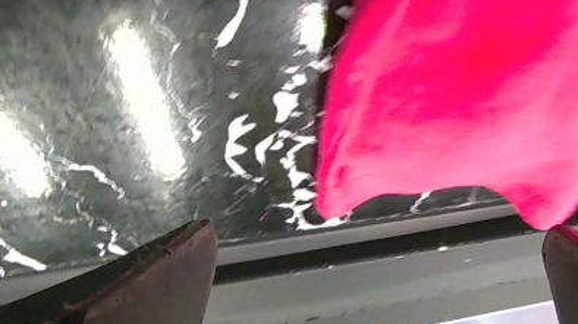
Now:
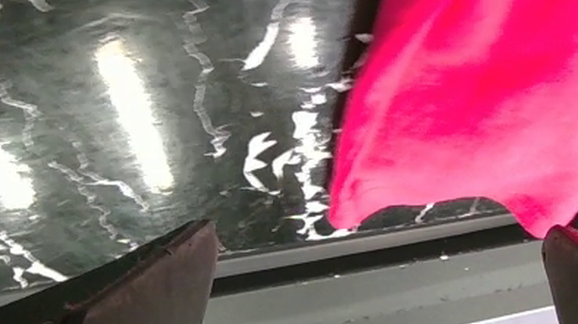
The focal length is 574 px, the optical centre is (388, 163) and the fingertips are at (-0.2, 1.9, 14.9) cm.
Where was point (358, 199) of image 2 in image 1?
[346, 187]
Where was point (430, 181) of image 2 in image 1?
[422, 168]
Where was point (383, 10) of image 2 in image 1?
out of view
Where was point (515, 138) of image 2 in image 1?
[509, 122]
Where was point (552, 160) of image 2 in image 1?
[550, 146]
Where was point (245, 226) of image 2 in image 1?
[230, 214]
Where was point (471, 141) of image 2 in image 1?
[463, 125]
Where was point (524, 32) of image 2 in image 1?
[516, 3]
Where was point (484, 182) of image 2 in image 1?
[480, 170]
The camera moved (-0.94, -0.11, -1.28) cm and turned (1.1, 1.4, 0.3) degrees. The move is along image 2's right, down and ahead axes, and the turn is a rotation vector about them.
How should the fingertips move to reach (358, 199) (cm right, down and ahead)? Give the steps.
Same point in image 1: (346, 187)
Lens distortion: small
With the camera's turn undone = (346, 187) rotated by (-1.1, -1.4, -0.3) degrees = (332, 198)
Parallax in x = 332 − 358 = -26 px
Pixels from centre = 332 − 388 = -56 px
Depth = (focal length × move right − pixels from centre × move ahead) ÷ parallax = (574 × (-0.94) − (-56) × (-1.28)) ÷ (-26) = (-539.56 − 71.68) ÷ (-26) = -611.24 ÷ (-26) = 23.5 cm
Right of the camera = (x − centre x) × depth ÷ focal length = (358 − 388) × 23.5 ÷ 574 = -1.2 cm
Down from the camera = (y − centre y) × depth ÷ focal length = (199 − 163) × 23.5 ÷ 574 = 1.5 cm
From the fingertips = (right, down, depth) − fingertips = (-1.2, 1.5, 23.5) − (-0.2, 1.9, 14.9) = (-1.0, -0.4, 8.6) cm
Between the fingers? no
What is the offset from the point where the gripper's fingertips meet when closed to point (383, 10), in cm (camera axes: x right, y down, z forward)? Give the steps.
Same point in image 1: out of view, so can't triangulate
Depth ≈ 15.6 cm
Right of the camera = (x − centre x) × depth ÷ focal length = (383 − 388) × 15.6 ÷ 574 = -0.1 cm
Down from the camera = (y − centre y) × depth ÷ focal length = (10 − 163) × 15.6 ÷ 574 = -4.2 cm
From the fingertips = (right, down, depth) − fingertips = (-0.1, -4.2, 15.6) − (-0.2, 1.9, 14.9) = (0.1, -6.1, 0.7) cm
Between the fingers? no
